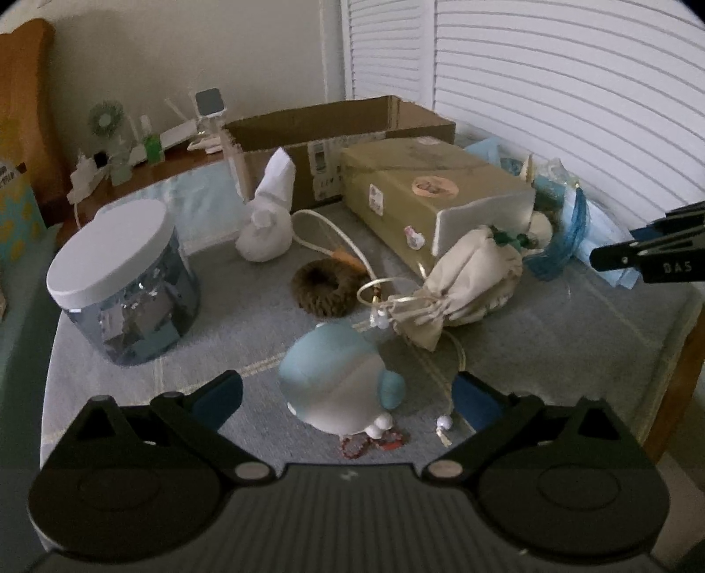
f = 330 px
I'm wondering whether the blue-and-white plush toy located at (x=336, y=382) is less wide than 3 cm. No.
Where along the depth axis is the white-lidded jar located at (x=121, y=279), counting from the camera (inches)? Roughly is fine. Roughly 6 in from the viewpoint.
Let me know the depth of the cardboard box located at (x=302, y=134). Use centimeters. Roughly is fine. The camera is 37 cm from the cardboard box located at (x=302, y=134).
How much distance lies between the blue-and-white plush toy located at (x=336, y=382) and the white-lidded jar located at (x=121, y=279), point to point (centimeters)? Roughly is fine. It comes to 13 cm.
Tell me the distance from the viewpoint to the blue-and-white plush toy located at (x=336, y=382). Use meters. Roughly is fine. 0.12 m.
